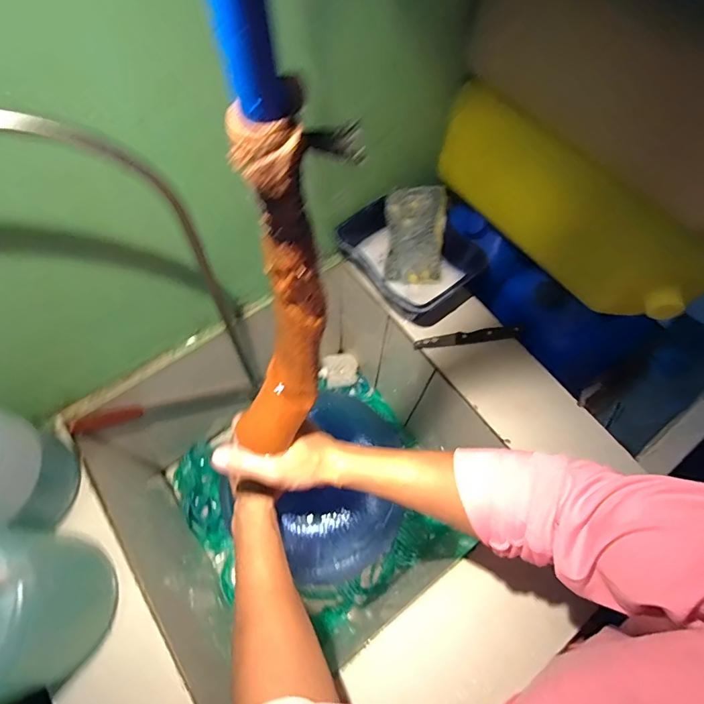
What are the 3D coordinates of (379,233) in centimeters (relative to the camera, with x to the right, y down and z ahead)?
(4.8, -20.5, 74.1)

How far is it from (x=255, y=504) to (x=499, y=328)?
0.447m

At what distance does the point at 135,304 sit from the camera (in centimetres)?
65.8

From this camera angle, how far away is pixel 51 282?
1.890ft

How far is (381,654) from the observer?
502 mm

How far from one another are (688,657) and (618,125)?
561mm

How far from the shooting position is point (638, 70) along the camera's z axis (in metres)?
0.475

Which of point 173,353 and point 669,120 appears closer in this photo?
point 669,120

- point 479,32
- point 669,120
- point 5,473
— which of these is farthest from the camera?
point 479,32

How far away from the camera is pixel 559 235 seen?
0.565m

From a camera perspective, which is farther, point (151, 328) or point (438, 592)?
point (151, 328)

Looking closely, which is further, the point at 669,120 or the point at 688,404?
the point at 688,404

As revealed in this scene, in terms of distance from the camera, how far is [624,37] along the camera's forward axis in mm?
462

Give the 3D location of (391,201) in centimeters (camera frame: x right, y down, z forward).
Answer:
(6.3, -23.9, 68.0)

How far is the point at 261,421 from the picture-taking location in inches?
15.22

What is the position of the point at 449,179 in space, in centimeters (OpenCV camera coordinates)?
(15.4, -27.3, 67.7)

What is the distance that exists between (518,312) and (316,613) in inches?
31.96

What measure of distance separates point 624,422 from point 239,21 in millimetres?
960

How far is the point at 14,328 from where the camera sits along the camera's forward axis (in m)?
0.551

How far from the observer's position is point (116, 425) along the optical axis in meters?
0.685

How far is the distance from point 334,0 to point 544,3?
320mm

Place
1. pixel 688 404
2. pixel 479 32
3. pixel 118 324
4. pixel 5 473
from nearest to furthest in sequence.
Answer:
pixel 5 473, pixel 479 32, pixel 118 324, pixel 688 404

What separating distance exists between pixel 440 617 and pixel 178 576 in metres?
0.530
